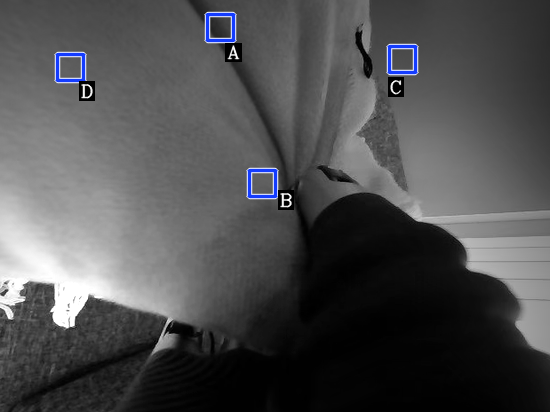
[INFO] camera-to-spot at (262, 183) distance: 3.0 inches.
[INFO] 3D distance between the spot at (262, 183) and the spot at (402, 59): 32.4 inches.
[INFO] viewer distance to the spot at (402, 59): 28.4 inches.
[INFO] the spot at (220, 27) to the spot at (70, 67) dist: 1.5 inches.
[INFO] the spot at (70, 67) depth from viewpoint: 2.1 inches.
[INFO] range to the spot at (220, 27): 2.8 inches.
